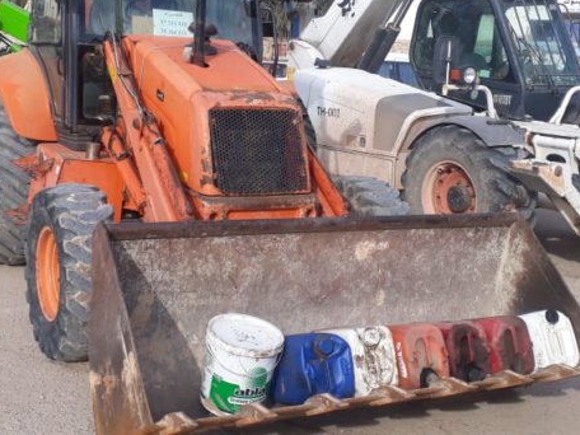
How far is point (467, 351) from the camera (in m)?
4.629
